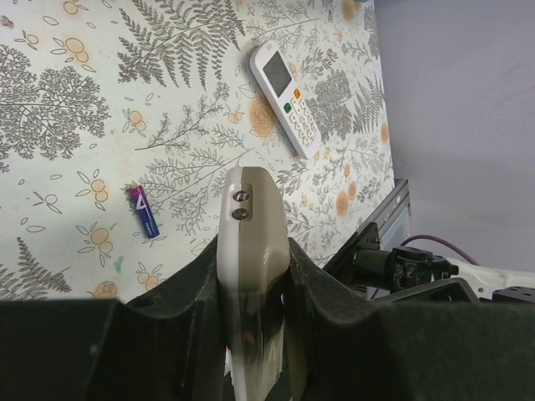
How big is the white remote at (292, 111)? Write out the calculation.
Physical size ≈ 14.3 cm
Endpoints: (259, 47), (314, 154)
Size in the image = √((314 − 259)² + (154 − 47)²) = 120 px
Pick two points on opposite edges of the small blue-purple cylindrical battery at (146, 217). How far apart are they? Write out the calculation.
Physical size ≈ 4.3 cm
Endpoints: (134, 187), (154, 237)
Size in the image = √((154 − 134)² + (237 − 187)²) = 54 px
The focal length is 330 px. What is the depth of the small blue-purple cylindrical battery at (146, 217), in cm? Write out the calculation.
Distance from the camera = focal length × physical size ÷ size in the image = 330 × 4.3 ÷ 54 = 26.3 cm
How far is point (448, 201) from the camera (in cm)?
70.1
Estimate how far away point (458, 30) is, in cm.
55.9
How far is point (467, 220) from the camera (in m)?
0.69
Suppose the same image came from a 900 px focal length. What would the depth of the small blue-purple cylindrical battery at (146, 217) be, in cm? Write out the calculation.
Distance from the camera = focal length × physical size ÷ size in the image = 900 × 4.3 ÷ 54 = 71.7 cm
